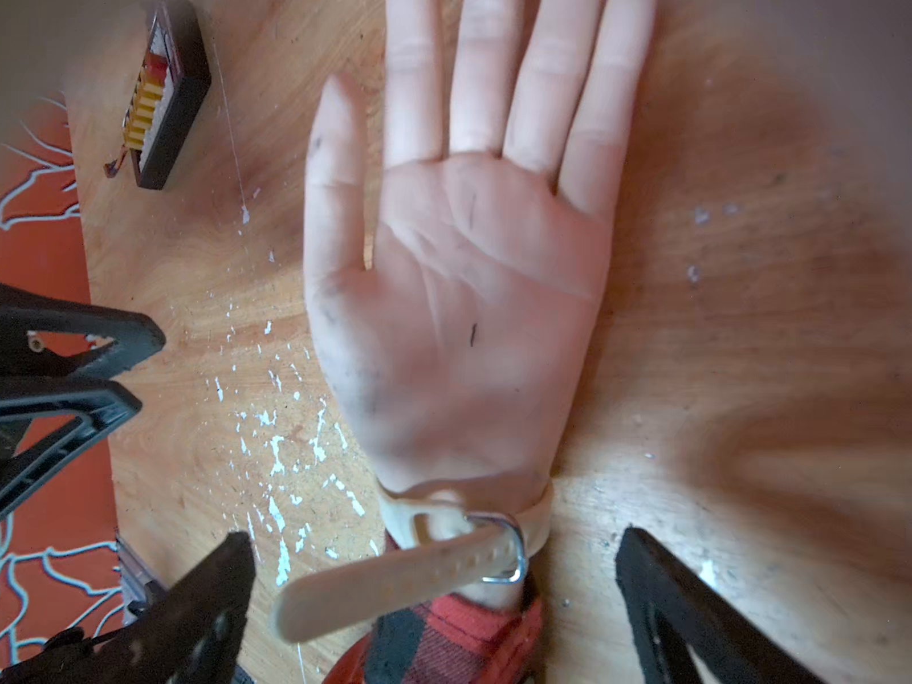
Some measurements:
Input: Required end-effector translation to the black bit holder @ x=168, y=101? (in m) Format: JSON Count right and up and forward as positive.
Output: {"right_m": -0.210, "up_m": 0.105, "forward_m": 0.274}
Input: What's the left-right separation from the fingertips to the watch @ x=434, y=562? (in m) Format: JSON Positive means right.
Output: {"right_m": -0.001}
